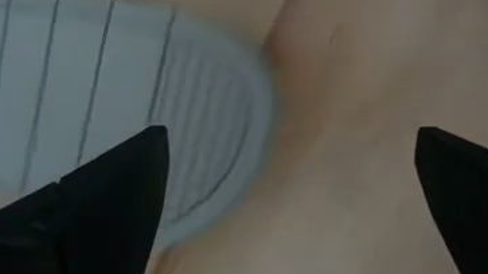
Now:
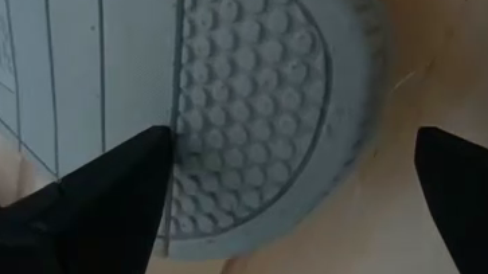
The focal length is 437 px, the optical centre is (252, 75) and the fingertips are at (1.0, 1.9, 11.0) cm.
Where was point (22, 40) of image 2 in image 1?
[11, 94]
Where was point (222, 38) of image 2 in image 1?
[184, 98]
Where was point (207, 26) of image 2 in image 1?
[175, 90]
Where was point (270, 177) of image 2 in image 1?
[206, 181]
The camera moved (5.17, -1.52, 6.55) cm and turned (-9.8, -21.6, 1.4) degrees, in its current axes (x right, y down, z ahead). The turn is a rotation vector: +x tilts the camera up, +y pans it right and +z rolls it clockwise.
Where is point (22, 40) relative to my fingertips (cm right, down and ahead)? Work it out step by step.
In image 1: (11, 94)
Lens distortion: small
Without the rotation = (11, 94) rotated by (9.8, 21.6, -1.4) degrees = (195, 24)
Disparity in x = 195 - 22 = 173 px
Pixels from centre = 195 - 252 = -57 px
Depth = (focal length * move right - pixels from centre * move ahead) / disparity = (437 * 5.17 - (-57) * 6.55) / 173 = (2259.29 - (-373.35)) / 173 = 2632.64 / 173 = 15.2 cm
Right of the camera = (x - centre x) * depth / focal length = (22 - 252) * 15.2 / 437 = -8.0 cm
Down from the camera = (y - centre y) * depth / focal length = (40 - 75) * 15.2 / 437 = -1.2 cm
Offset = (right, down, depth) - fingertips = (-8.0, -1.2, 15.2) - (1.0, 1.9, 11.0) = (-9.0, -3.1, 4.2) cm
If I closed now, would that point be between the fingertips? no
